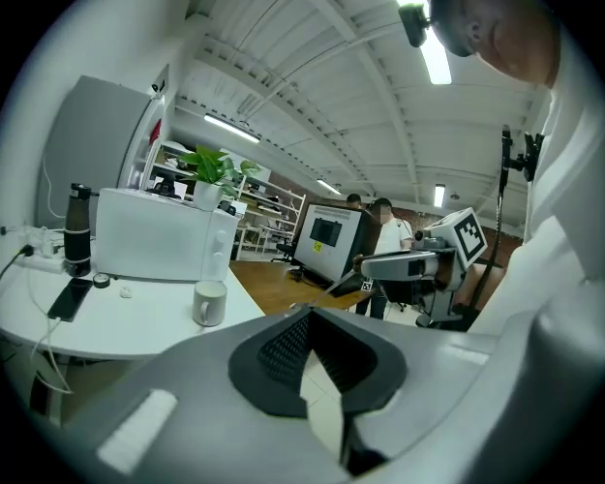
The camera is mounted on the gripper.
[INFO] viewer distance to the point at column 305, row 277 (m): 0.94
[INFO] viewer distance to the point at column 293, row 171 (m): 4.44
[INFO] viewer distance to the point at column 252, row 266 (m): 0.84
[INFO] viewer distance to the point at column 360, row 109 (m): 1.65
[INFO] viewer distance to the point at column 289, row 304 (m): 0.57
